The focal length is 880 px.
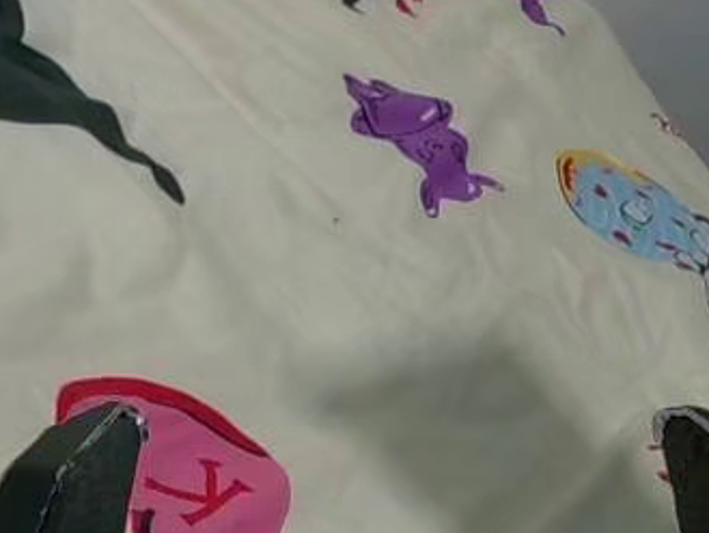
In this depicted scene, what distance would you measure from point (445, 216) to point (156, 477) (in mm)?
265

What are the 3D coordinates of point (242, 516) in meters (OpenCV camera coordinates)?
(-0.031, 0.069, 0.241)

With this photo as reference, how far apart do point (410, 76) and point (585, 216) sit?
0.477ft

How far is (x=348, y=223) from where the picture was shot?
0.409 m

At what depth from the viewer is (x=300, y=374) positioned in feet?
1.013

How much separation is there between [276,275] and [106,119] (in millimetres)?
93

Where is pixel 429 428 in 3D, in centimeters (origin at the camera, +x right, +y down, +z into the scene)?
(2.8, 6.1, 33.0)

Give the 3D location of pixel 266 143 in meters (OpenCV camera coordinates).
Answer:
(-0.042, -0.058, 0.418)

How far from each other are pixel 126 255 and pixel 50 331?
53mm

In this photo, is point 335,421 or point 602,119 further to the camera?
point 602,119

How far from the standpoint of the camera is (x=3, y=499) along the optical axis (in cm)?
8.1

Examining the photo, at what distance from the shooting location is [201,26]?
469 millimetres

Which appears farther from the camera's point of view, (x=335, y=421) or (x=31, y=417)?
(x=335, y=421)

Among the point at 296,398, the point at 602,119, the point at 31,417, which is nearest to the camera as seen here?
the point at 31,417

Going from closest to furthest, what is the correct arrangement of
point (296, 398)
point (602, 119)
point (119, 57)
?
point (296, 398) < point (119, 57) < point (602, 119)

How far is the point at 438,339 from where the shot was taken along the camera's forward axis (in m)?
0.375

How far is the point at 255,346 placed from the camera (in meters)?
0.307

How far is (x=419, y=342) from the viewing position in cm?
36.5

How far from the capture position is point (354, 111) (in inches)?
19.51

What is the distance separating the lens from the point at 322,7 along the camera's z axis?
1.915 ft

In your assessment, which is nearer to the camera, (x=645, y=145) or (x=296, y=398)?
(x=296, y=398)

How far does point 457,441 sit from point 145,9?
26.8 cm

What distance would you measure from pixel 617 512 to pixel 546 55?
521mm
